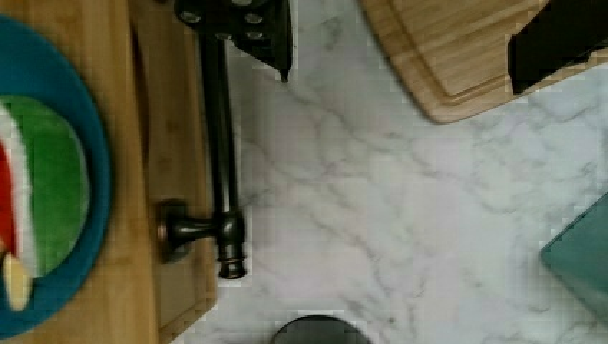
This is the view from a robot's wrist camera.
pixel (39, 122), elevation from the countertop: 18.0 cm
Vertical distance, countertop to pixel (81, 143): 14.9 cm
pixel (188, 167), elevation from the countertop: 4.2 cm
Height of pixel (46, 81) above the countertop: 14.0 cm
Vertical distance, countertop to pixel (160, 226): 11.4 cm
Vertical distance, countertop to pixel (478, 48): 1.6 cm
